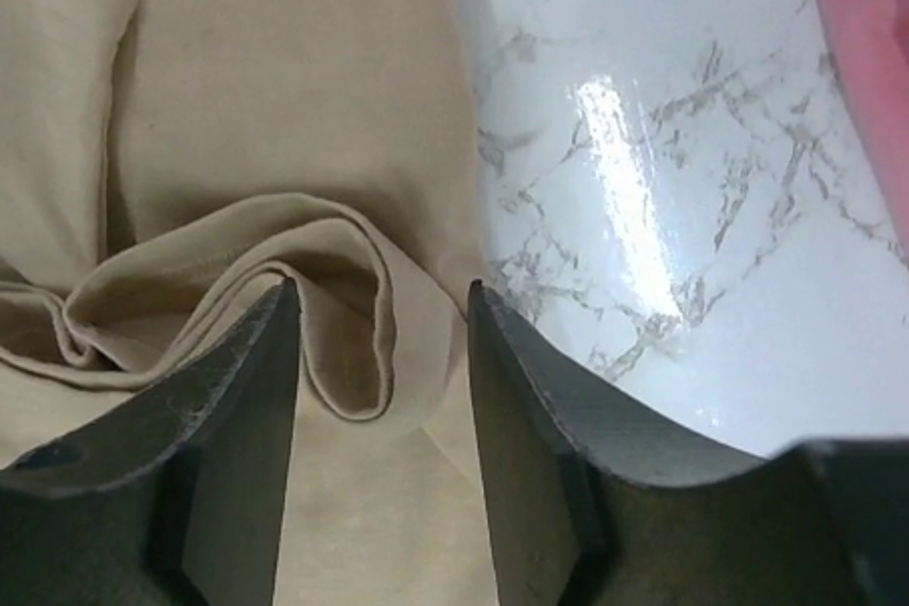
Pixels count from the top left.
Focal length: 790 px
- To set a cup down right next to the tan fabric at column 107, row 65, which side of the image should it go on, left or right?
= left
- Would it be wrong to say the part of the tan fabric at column 107, row 65 is in the left half of the picture?
= no
